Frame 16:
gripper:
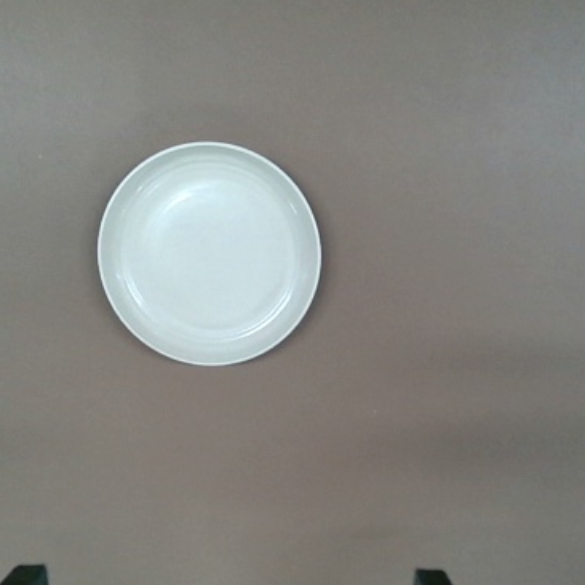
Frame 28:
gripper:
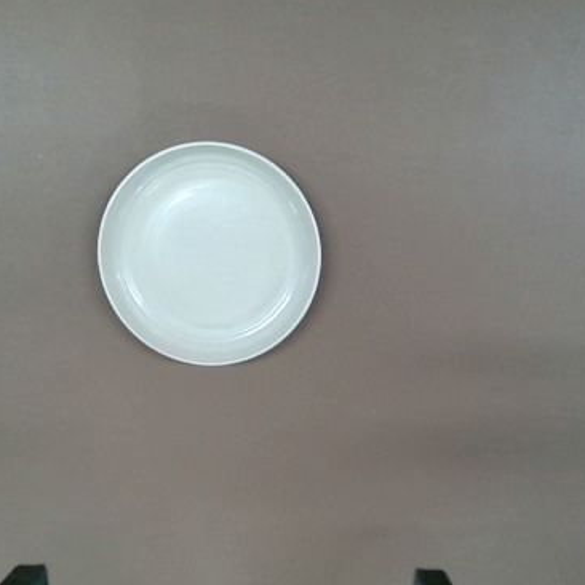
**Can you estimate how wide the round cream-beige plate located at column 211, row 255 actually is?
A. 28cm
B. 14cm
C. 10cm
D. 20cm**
D

